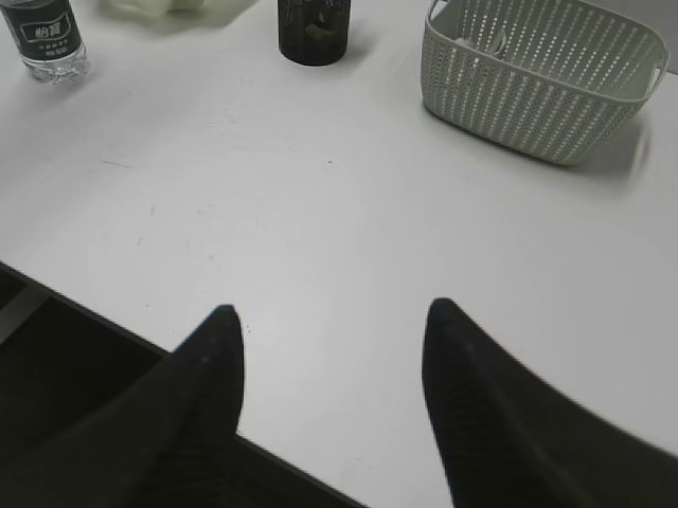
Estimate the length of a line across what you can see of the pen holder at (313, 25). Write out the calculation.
Actual span ≈ 7.5 cm
Edges: (278, 33), (348, 33)
Span in pixels = 348 − 278 = 70 px
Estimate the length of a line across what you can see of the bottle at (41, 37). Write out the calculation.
Actual span ≈ 5.7 cm
Edges: (16, 46), (77, 26)
Span in pixels = √((77 − 16)² + (46 − 26)²) = 64 px
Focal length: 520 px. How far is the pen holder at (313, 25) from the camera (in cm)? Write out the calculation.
Depth = focal length × actual span / span in pixels = 520 × 7.5 / 70 = 55.7 cm
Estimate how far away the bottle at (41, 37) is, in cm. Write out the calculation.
Depth = focal length × actual span / span in pixels = 520 × 5.7 / 64 = 46.3 cm
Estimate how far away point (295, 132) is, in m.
0.497
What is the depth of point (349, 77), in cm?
55.6
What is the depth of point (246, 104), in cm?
51.7
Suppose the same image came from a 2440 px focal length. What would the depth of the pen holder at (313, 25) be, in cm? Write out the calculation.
Depth = focal length × actual span / span in pixels = 2440 × 7.5 / 70 = 261.4 cm
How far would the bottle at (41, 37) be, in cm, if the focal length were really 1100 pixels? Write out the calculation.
Depth = focal length × actual span / span in pixels = 1100 × 5.7 / 64 = 98.0 cm
